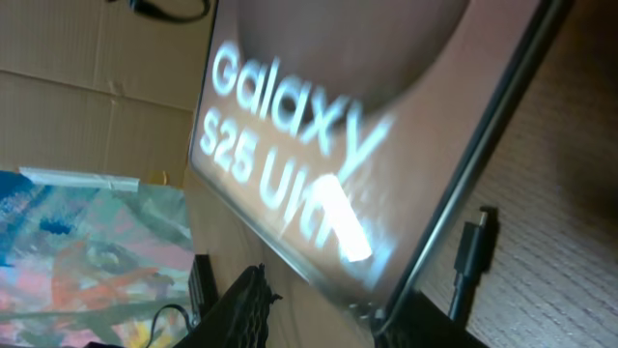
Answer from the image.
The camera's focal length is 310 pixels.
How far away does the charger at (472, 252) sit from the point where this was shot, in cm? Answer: About 13.9 cm.
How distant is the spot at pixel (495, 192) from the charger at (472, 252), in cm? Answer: About 2.8 cm.
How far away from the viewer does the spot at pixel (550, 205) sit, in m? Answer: About 0.117 m.
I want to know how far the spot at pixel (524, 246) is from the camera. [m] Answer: About 0.123 m.
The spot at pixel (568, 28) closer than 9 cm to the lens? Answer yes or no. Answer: No.
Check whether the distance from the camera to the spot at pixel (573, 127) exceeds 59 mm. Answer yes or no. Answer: Yes.
